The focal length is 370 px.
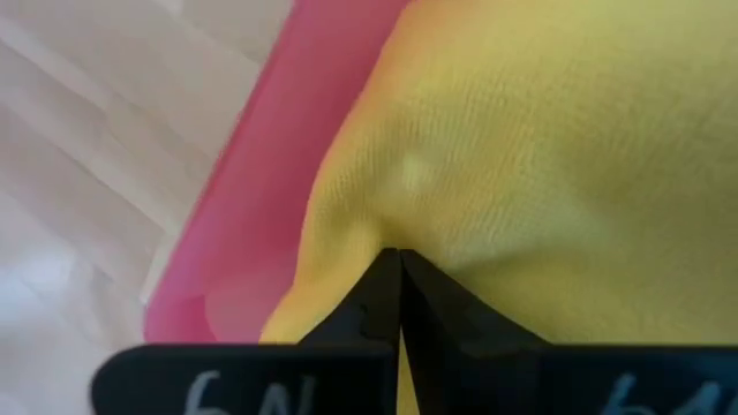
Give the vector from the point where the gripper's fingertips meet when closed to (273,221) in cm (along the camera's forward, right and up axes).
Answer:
(5.0, -5.0, 1.3)

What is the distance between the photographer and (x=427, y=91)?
0.309 feet

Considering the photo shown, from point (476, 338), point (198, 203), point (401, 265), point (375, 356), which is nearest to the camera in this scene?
point (375, 356)

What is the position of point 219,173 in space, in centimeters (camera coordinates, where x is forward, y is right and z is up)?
(16.5, -6.5, 1.5)

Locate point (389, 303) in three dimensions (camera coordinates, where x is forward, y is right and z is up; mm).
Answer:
(74, 4, -19)

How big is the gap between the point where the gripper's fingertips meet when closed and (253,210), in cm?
8.1

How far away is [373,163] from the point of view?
10.1 centimetres

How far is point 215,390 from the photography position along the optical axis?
1.40 inches

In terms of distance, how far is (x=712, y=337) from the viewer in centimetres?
10.0

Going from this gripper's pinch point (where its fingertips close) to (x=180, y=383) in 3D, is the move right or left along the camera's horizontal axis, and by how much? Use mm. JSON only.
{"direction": "left", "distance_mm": 28}

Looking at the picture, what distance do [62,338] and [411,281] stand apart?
0.809 feet

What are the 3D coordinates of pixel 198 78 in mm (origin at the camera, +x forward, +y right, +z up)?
(159, -72, 55)

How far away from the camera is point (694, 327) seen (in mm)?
101

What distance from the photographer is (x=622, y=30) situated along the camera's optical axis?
87 mm

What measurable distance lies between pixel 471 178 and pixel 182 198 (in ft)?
0.447

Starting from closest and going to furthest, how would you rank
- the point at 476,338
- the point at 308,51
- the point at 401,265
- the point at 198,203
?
the point at 476,338, the point at 401,265, the point at 308,51, the point at 198,203

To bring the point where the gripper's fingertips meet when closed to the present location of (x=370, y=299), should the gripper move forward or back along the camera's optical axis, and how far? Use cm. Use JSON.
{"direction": "back", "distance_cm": 3.4}

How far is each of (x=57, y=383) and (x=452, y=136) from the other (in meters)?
0.290

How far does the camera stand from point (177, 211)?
0.581ft

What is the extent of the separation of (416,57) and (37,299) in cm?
26.8

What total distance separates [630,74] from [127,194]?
0.208 m

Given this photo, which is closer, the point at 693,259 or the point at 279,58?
the point at 693,259

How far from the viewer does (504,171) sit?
0.098m

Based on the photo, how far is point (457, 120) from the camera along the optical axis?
0.096 meters

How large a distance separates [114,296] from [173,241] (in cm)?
5.9

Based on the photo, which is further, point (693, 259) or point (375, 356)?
point (693, 259)

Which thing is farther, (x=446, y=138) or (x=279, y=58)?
(x=279, y=58)
